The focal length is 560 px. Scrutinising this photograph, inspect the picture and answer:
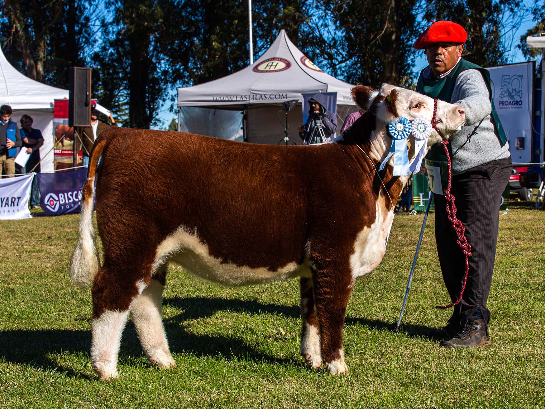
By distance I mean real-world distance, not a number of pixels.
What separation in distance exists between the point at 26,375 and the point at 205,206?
1.68 metres

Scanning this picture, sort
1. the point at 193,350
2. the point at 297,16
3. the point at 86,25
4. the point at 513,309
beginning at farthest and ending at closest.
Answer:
1. the point at 86,25
2. the point at 297,16
3. the point at 513,309
4. the point at 193,350

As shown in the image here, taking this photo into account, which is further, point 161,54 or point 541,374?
point 161,54

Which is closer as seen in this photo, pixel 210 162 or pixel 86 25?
pixel 210 162

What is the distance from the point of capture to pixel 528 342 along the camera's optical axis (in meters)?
4.21

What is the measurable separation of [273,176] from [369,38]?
23.2m

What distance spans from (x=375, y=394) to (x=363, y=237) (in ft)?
3.08

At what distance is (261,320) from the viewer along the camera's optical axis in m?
4.97

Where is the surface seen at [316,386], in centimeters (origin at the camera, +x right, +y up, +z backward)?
(27, -112, -345)

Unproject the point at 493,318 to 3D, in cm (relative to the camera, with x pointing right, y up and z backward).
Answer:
(192, -99, -485)

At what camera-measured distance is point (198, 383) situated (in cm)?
358

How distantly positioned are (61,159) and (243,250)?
48.5 feet

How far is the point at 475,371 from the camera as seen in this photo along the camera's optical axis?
145 inches

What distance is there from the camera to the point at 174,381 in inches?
141

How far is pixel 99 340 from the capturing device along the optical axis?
341 centimetres

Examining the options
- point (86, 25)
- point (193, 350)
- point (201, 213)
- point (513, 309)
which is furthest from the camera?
point (86, 25)

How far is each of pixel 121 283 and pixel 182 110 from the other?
17.0 m

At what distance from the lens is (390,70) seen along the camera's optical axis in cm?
2473

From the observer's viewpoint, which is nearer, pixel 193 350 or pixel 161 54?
pixel 193 350

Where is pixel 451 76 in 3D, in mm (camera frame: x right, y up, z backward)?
(1340, 955, -4190)

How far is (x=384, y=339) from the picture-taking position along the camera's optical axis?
14.4 ft

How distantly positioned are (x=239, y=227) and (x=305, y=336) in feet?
3.43

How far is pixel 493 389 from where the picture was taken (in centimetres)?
338
